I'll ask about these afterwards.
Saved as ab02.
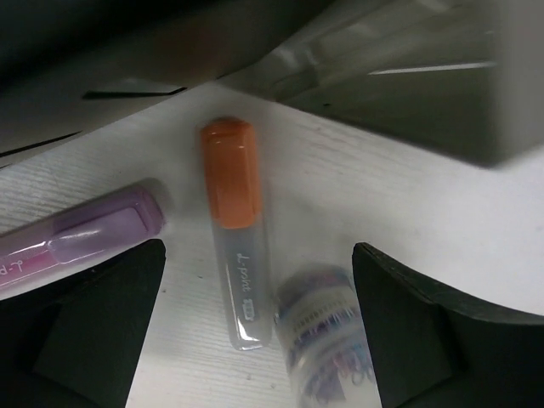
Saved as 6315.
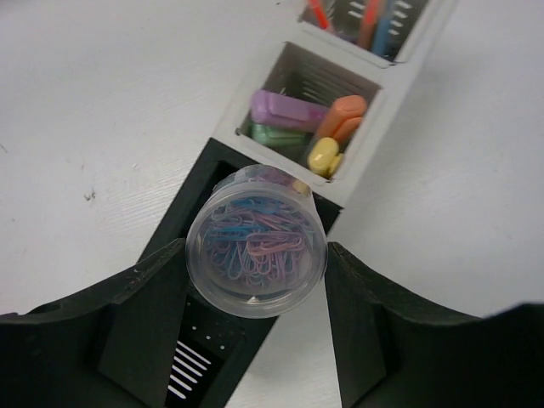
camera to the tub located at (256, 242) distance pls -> 149 mm
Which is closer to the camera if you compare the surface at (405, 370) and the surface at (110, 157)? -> the surface at (405, 370)
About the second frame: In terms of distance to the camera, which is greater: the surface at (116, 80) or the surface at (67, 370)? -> the surface at (116, 80)
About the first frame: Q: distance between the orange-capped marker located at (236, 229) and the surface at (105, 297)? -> 66 mm
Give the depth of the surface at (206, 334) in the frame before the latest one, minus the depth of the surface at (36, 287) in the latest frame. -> -198 mm
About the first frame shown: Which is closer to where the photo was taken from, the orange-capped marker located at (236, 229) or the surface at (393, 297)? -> the surface at (393, 297)
